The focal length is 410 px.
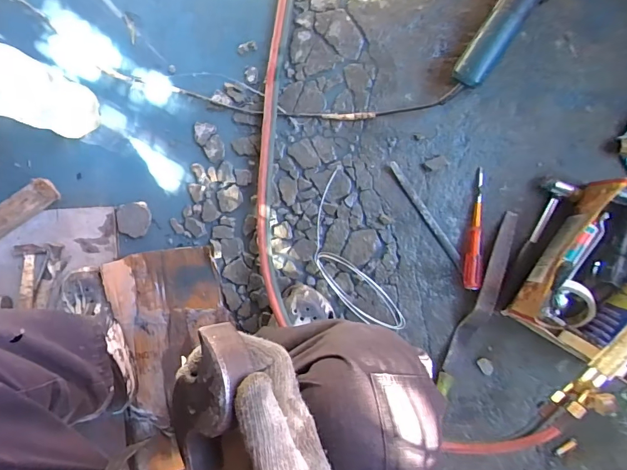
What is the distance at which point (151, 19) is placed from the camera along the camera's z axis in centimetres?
72.1

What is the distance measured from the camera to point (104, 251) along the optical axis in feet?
2.366

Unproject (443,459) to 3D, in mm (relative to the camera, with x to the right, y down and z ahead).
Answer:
(222, 394, 759)

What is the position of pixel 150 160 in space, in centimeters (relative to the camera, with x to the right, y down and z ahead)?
(-30.5, -13.9, 73.2)

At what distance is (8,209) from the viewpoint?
2.215 feet

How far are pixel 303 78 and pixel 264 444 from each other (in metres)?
0.621

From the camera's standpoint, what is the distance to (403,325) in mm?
726

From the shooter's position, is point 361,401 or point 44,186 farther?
point 44,186

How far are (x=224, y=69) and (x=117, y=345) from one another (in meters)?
0.520

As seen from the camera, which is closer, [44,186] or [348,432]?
[348,432]

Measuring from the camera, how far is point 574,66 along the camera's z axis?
72.6cm

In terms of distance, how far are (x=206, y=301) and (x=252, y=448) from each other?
0.517 metres

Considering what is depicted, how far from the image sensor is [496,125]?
0.731m

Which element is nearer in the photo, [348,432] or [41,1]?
[348,432]

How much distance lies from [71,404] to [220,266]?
308 mm

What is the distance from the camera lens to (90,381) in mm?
577

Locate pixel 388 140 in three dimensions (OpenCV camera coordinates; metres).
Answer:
(0.125, -0.163, 0.726)

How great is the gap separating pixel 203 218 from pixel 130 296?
7.64 inches

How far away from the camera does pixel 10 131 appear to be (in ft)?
2.381

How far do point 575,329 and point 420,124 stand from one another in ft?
1.341

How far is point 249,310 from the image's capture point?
73.4 cm
